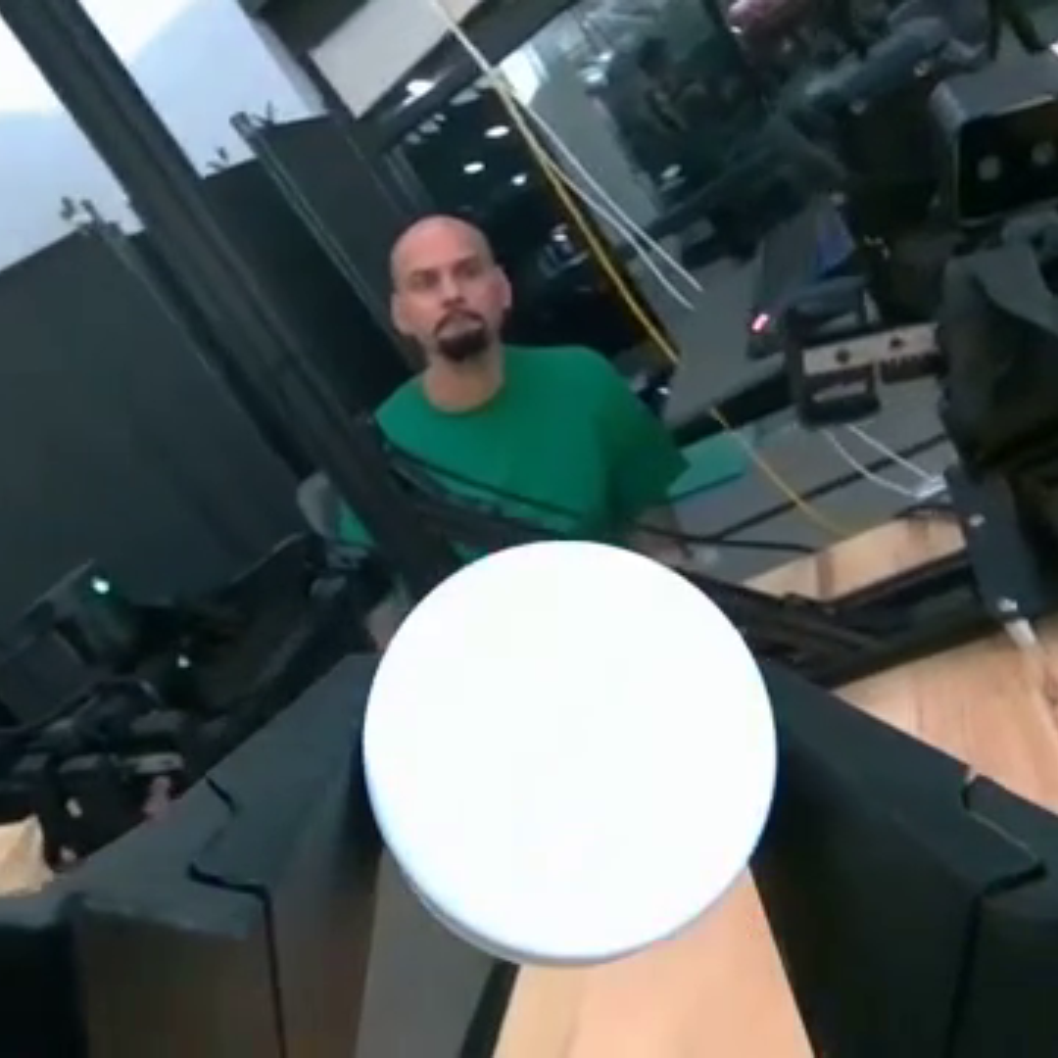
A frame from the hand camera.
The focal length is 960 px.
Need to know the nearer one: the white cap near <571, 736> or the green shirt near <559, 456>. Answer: It's the white cap.
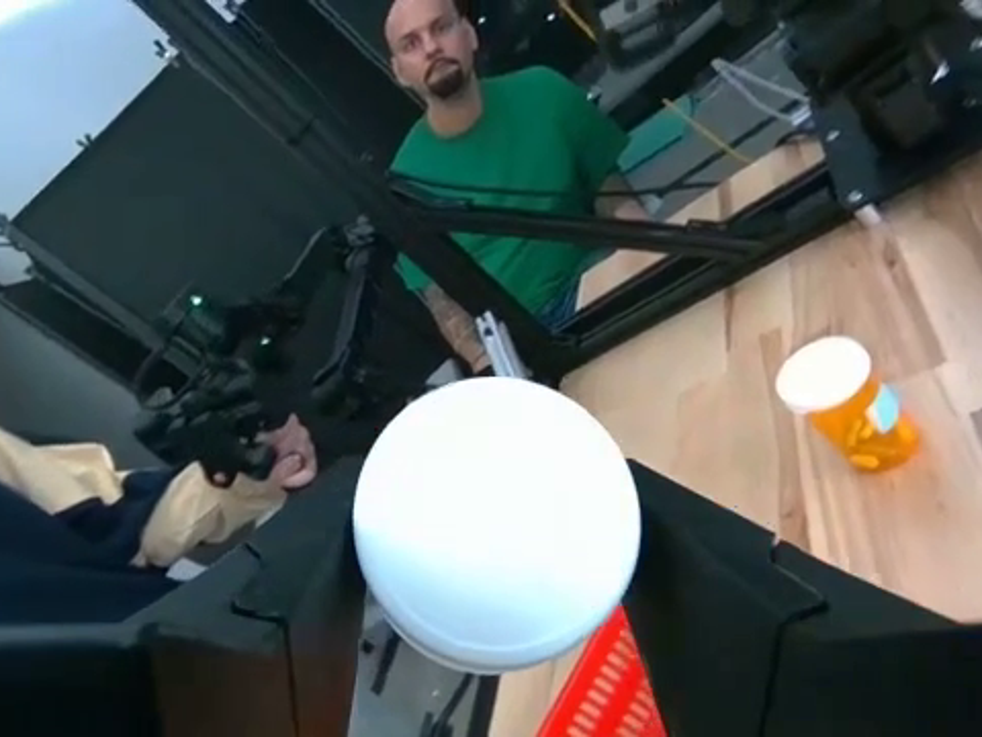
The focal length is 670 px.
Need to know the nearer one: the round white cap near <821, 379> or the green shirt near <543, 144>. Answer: It's the round white cap.
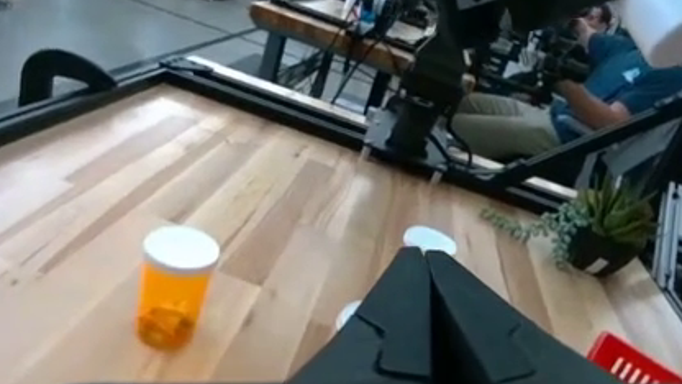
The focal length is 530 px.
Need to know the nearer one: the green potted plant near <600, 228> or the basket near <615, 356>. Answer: It's the basket.
